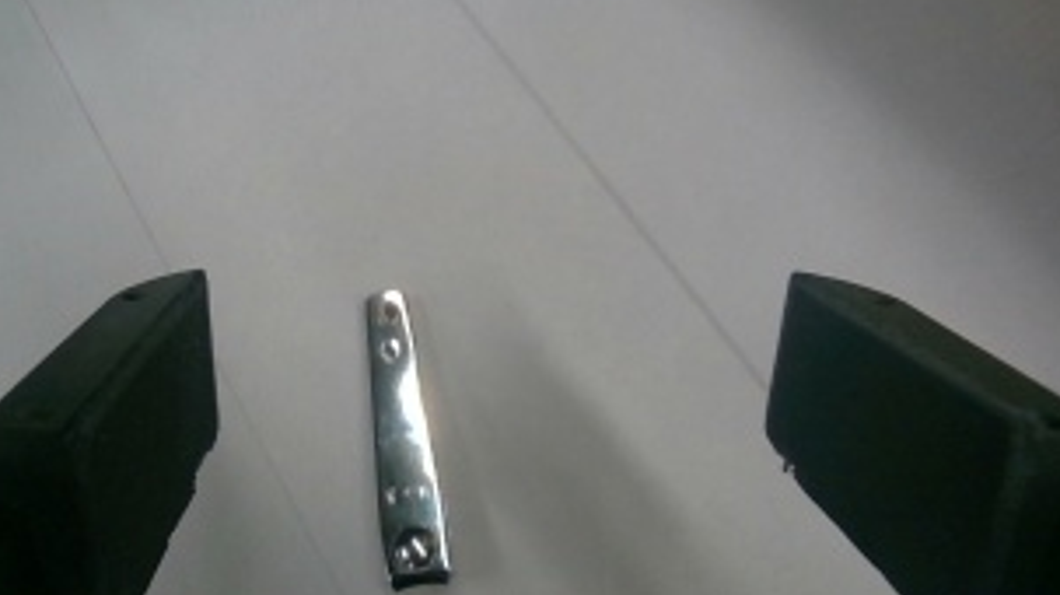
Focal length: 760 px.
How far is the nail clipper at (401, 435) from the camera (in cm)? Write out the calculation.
Real size: about 5.9 cm
Edges: (383, 292), (420, 583)
Size in pixels = sqrt((420 - 383)^2 + (583 - 292)^2) = 293 px
Distance from the camera = focal length * real size / size in pixels = 760 * 5.9 / 293 = 15.3 cm
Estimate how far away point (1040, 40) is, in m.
0.172
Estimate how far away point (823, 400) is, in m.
0.088
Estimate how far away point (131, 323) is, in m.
0.083
